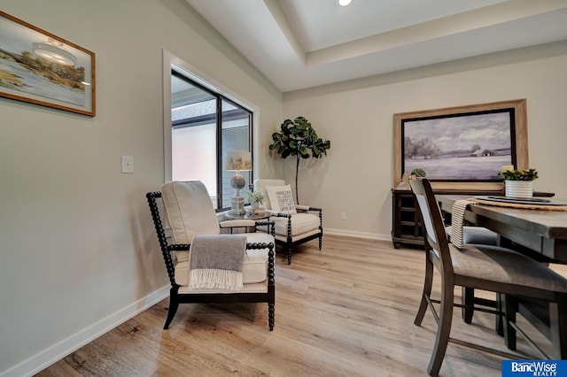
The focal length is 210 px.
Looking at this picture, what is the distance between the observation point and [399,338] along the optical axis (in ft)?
4.53

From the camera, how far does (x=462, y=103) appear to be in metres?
3.12

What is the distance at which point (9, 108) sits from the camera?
108 cm

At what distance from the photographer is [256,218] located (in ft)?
7.84

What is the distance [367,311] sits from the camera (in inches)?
65.8

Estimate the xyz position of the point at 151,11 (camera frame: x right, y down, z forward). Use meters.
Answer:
(-1.09, -1.46, 1.77)

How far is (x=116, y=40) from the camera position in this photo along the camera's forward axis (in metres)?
1.53

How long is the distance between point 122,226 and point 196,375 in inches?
43.2

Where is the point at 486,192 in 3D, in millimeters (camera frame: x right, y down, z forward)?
(2793, 55, 2939)

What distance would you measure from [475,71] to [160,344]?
4.67 m

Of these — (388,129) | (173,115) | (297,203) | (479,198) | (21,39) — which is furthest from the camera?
(297,203)

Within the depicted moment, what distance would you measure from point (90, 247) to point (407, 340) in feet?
6.97

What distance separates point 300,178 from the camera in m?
4.20

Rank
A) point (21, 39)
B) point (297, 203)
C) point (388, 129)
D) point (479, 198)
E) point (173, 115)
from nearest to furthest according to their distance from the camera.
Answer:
1. point (21, 39)
2. point (479, 198)
3. point (173, 115)
4. point (388, 129)
5. point (297, 203)

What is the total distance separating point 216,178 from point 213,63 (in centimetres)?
136

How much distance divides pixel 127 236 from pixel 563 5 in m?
4.57

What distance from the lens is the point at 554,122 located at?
8.98 feet

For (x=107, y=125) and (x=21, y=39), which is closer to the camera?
(x=21, y=39)

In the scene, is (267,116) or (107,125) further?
(267,116)

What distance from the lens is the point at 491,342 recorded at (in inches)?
52.5

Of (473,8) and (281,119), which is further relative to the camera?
(281,119)

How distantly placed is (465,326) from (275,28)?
3.22 meters

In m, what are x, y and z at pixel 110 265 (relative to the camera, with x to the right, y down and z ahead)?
(-1.21, 0.54, 1.49)
